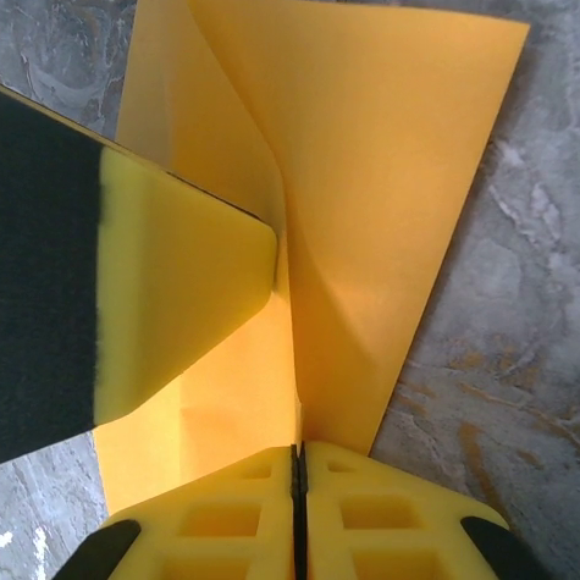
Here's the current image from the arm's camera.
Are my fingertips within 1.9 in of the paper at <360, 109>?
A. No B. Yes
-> A
